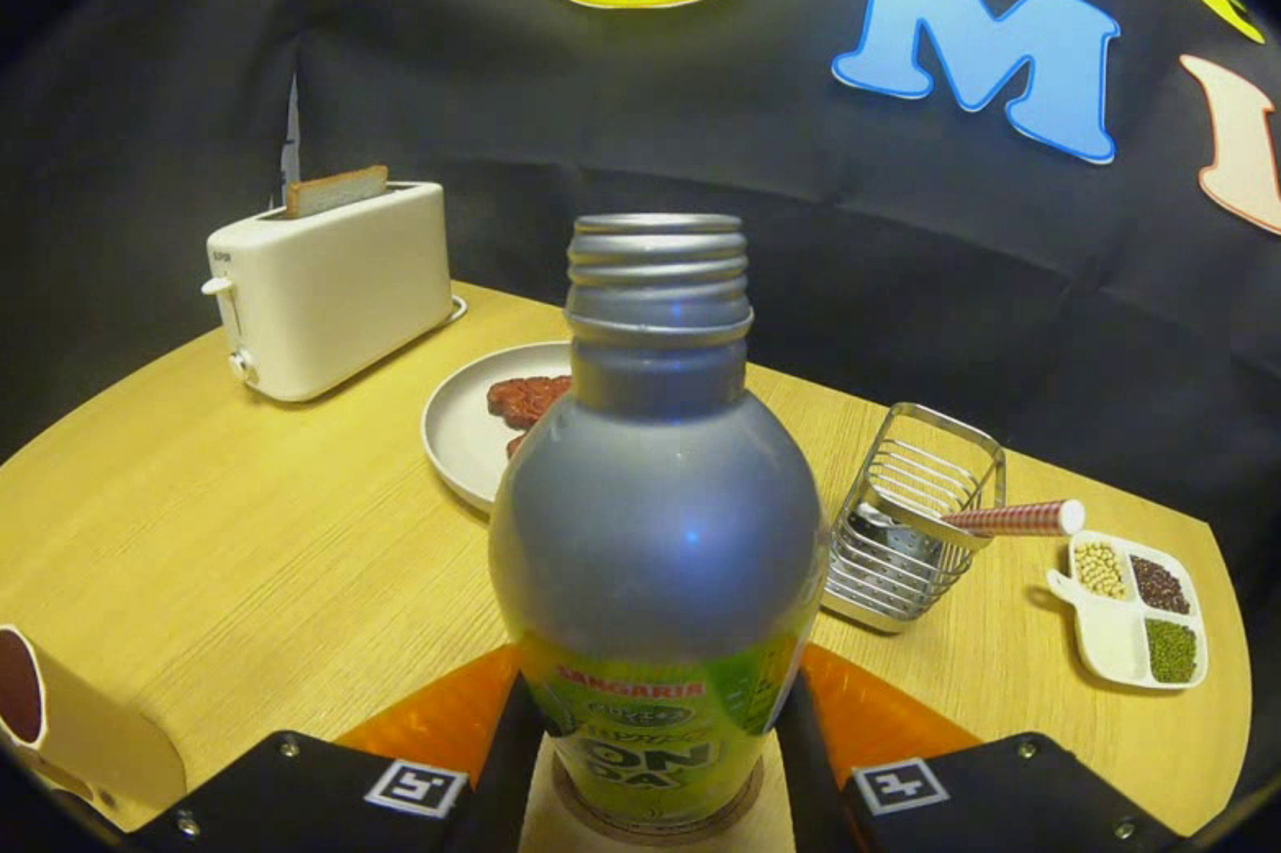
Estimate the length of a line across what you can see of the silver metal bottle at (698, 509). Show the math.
Physical span ≈ 5.6 cm
Edges: (492, 566), (813, 478)
Span in pixels = sqrt((813 - 492)^2 + (566 - 478)^2) = 333 px
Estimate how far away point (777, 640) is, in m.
0.083
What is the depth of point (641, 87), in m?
0.479
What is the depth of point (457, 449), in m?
0.339
